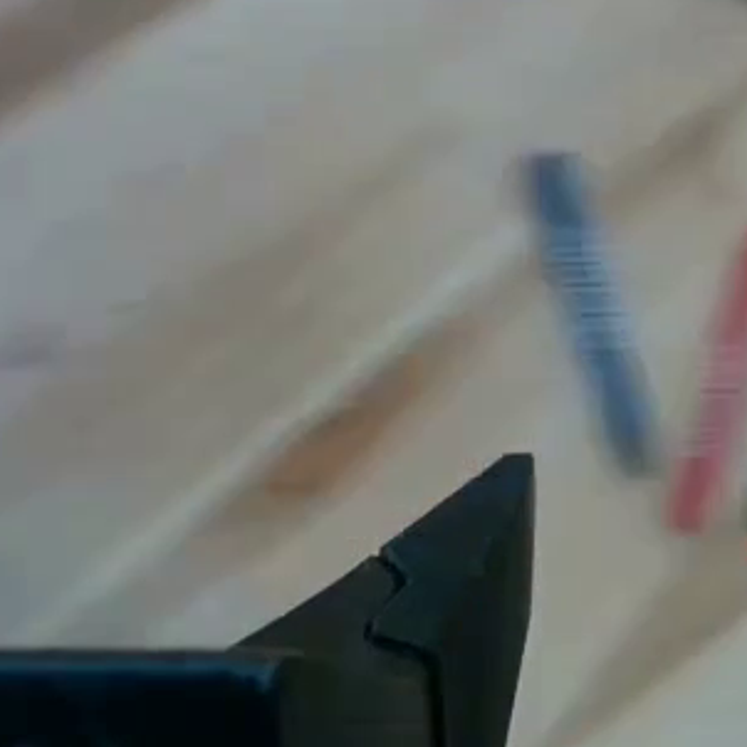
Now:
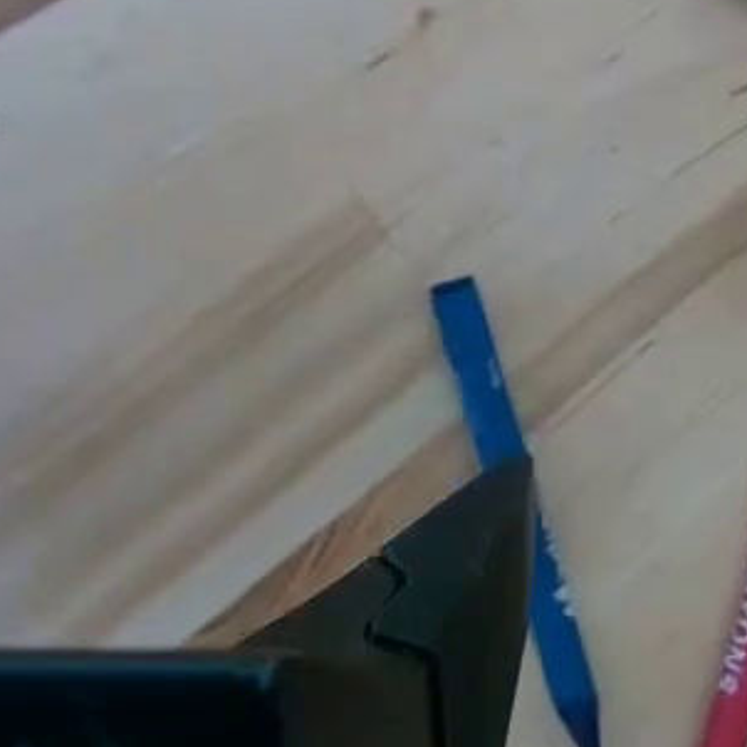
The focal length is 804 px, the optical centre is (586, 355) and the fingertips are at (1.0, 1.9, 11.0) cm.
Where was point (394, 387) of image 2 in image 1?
[479, 232]
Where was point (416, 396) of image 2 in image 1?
[493, 239]
